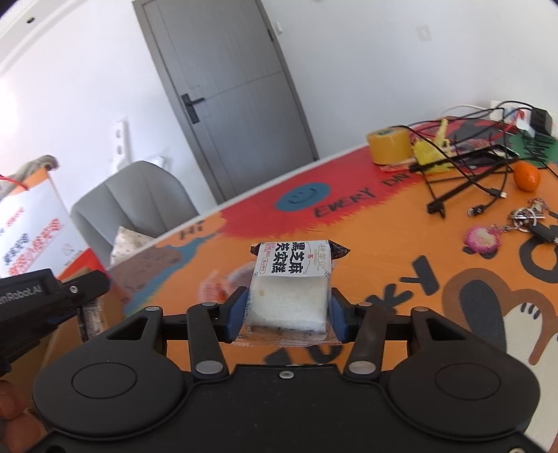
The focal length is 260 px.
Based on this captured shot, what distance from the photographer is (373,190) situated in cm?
36.2

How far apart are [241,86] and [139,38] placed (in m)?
0.876

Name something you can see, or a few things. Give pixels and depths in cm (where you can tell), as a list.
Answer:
- yellow tape roll (387,143): 39.9 cm
- tangerine (527,176)
- black-and-white label (292,259): 13.8 cm
- pink charm (483,239): 20.6 cm
- orange table (401,251): 24.5 cm

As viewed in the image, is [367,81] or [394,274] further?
[367,81]

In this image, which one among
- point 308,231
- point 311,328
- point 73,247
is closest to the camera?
point 311,328

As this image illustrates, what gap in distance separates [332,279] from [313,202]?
6.79 inches

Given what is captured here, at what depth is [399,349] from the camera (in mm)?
160

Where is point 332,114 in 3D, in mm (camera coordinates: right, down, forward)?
(270, -677, 1415)

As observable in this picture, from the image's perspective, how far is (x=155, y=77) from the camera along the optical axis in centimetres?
140.0

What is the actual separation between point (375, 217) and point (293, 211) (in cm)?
13.2

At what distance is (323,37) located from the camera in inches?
40.09

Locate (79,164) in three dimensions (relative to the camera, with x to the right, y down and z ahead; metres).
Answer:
(-1.547, -0.484, 1.443)

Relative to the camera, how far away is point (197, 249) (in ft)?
1.310

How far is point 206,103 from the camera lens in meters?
1.595

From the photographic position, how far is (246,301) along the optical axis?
4.83 inches

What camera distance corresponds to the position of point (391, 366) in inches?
6.01

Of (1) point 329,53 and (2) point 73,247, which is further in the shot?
(1) point 329,53

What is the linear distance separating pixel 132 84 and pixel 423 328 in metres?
1.997
